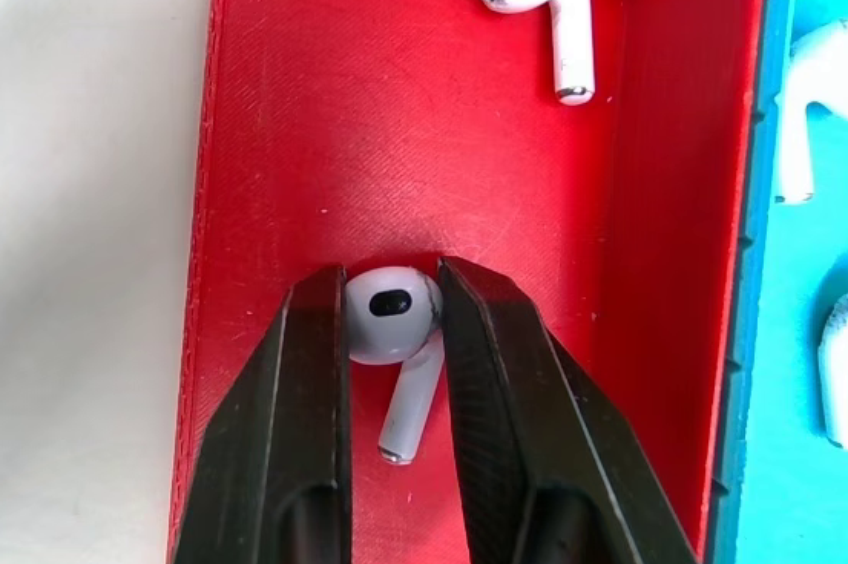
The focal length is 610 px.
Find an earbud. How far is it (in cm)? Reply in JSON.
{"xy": [384, 314], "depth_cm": 9.4}
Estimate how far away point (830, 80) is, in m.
0.104
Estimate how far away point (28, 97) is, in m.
0.105
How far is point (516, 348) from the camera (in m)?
0.070
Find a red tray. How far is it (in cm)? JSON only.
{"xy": [273, 80], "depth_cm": 10.6}
